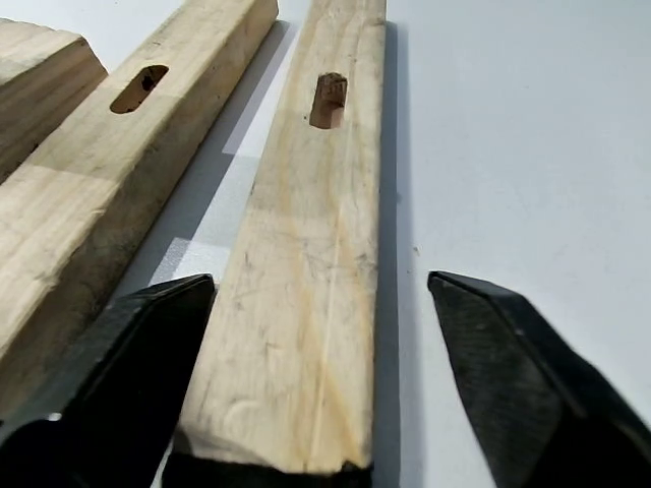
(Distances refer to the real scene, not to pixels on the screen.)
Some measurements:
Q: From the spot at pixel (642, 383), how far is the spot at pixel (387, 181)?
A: Around 9.7 cm
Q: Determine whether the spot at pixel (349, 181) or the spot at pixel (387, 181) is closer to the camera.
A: The spot at pixel (349, 181)
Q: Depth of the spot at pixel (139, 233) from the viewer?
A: Around 10.3 cm
